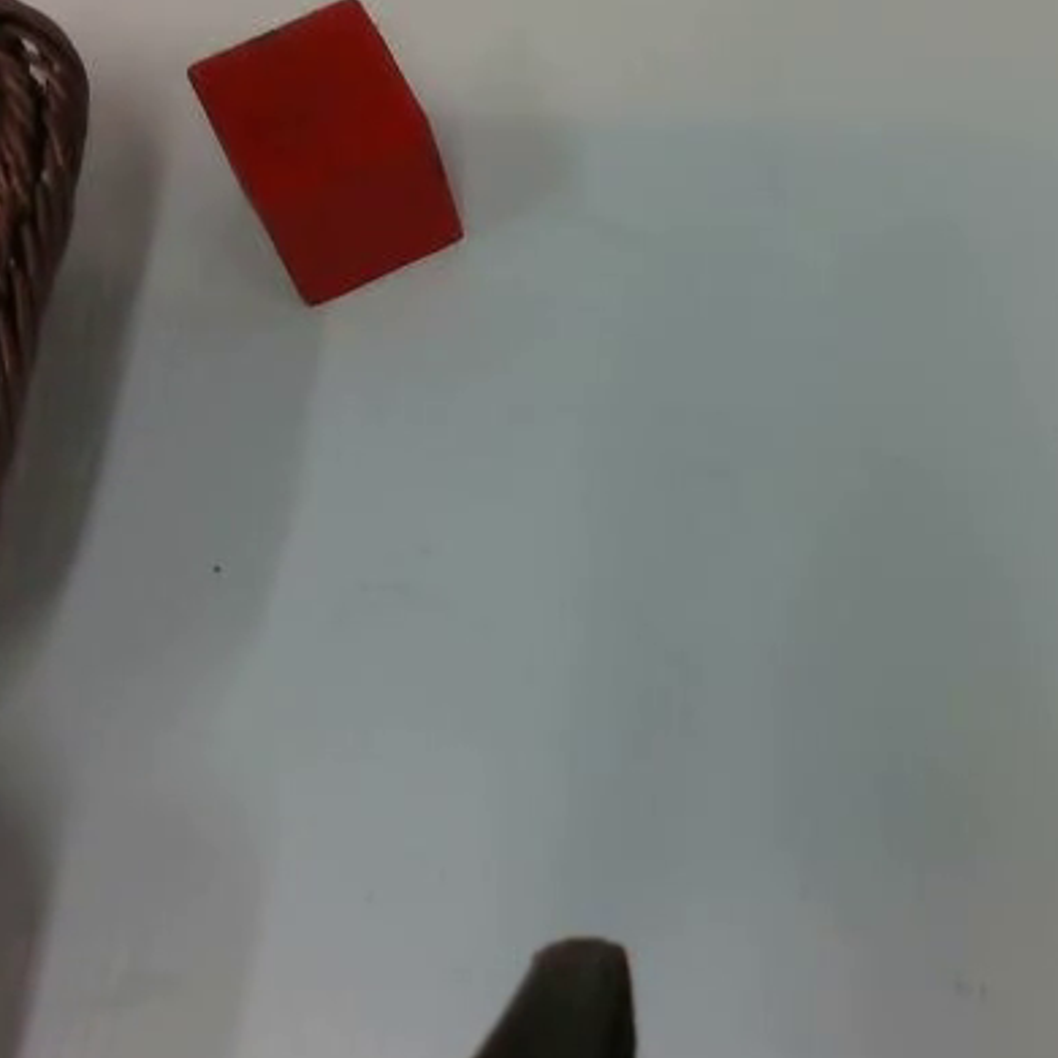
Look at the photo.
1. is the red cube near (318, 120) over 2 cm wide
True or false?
true
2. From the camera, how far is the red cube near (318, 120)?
I'd estimate 422 mm.
